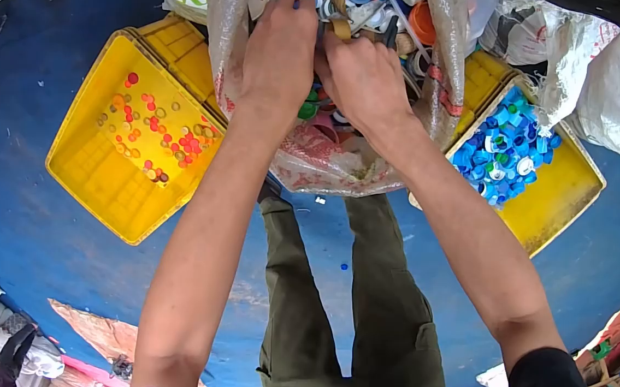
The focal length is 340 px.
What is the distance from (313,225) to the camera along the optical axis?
1.359m

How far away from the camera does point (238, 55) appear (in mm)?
327

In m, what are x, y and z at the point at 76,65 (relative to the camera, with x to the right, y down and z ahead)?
(-0.873, -0.450, 0.957)

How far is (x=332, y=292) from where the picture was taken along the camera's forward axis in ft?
5.119

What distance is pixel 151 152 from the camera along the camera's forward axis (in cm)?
114.2

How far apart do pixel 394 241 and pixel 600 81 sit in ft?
1.899

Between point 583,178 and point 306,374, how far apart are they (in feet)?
3.493

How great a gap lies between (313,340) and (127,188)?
88.2 cm

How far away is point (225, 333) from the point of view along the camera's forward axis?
2.093 m

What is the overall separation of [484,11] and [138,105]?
1.055 metres

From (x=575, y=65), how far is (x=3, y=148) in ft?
7.286

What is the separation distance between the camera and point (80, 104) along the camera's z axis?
2.367ft

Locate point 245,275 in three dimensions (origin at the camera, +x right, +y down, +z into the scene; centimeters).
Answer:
(-32.4, 42.2, 166.4)

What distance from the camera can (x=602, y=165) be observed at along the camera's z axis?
1033 millimetres

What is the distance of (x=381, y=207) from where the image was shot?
75.2 centimetres

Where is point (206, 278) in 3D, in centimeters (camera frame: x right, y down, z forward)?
(-8.6, 7.3, 26.7)

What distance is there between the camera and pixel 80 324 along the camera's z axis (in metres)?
2.442
